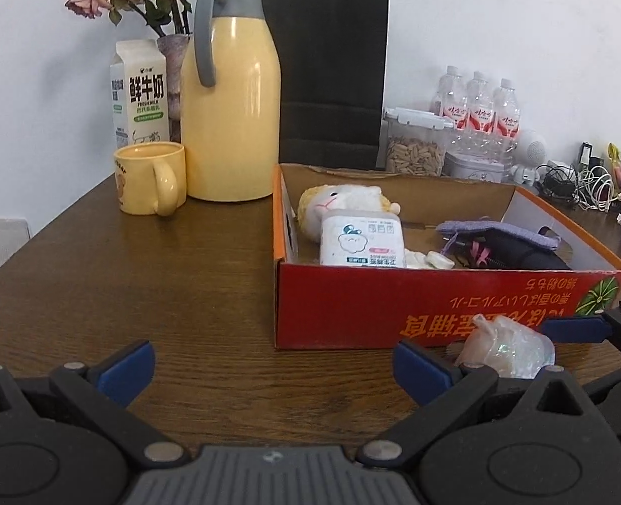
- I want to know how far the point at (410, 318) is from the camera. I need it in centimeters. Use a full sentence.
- Along the camera's viewing axis, the point at (410, 318) is 24.5 cm out.
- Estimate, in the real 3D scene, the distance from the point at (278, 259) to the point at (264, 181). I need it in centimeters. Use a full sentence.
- Measured point to point, the point at (278, 259) and the point at (264, 181) are 30.0 cm apart.
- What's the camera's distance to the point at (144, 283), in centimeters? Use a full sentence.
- Along the camera's viewing axis, the point at (144, 283) is 30.9 cm out.
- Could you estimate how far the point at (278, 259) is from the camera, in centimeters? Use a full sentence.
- The distance from the camera to the point at (278, 259) is 22.0 cm.
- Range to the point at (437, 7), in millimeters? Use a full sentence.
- From the viewpoint of this photo, the point at (437, 7) is 585 mm away.
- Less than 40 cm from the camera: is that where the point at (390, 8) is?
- nope
